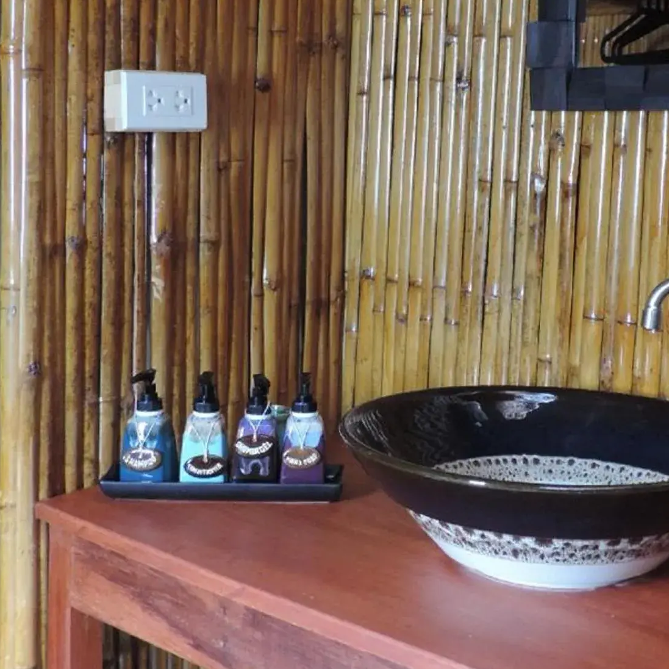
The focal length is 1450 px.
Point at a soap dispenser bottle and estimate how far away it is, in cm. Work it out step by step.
Location: (304, 438)
Edges: (300, 481), (307, 371)
Size in pixels = √((307 − 300)² + (481 − 371)²) = 110 px
True size ≈ 12.2 cm
Depth = focal length × true size ÷ size in pixels = 1450 × 12.2 ÷ 110 = 160.8 cm
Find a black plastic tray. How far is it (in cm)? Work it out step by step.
Location: (227, 490)
Edges: (100, 490), (340, 491)
Size in pixels = √((340 − 100)² + (491 − 490)²) = 240 px
True size ≈ 26.2 cm
Depth = focal length × true size ÷ size in pixels = 1450 × 26.2 ÷ 240 = 158.3 cm
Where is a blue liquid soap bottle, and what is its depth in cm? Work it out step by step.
Location: (204, 438)
Edges: (202, 481), (207, 371)
Size in pixels = √((207 − 202)² + (481 − 371)²) = 110 px
True size ≈ 12.1 cm
Depth = focal length × true size ÷ size in pixels = 1450 × 12.1 ÷ 110 = 159.5 cm
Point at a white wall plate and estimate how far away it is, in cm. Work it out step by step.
Location: (155, 102)
Edges: (104, 102), (207, 103)
Size in pixels = √((207 − 104)² + (103 − 102)²) = 103 px
True size ≈ 11.8 cm
Depth = focal length × true size ÷ size in pixels = 1450 × 11.8 ÷ 103 = 166.1 cm
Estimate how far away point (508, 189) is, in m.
1.777
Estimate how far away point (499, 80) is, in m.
1.779
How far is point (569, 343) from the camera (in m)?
1.731
